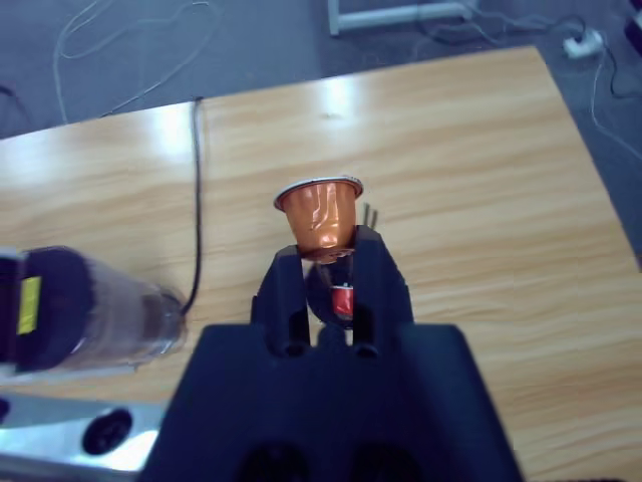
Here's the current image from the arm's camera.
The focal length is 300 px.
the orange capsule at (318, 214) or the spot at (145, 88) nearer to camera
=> Closer: the orange capsule at (318, 214)
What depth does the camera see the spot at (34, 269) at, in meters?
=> It's about 0.246 meters away.
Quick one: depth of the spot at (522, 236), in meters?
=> About 0.410 meters from the camera.
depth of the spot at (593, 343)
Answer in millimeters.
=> Looks like 367 millimeters.
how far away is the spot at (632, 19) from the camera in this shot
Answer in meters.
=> Around 1.524 meters.
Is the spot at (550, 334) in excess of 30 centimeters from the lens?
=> yes
